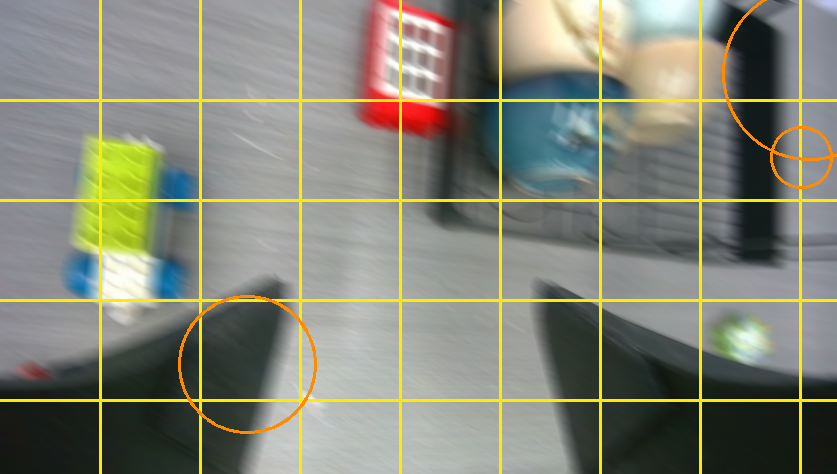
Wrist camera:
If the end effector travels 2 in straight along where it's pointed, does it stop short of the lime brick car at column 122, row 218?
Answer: Yes
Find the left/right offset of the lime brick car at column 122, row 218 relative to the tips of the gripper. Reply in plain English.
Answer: The lateral shift required before the jaws line up with the lime brick car at column 122, row 218 is 6.5 in left.
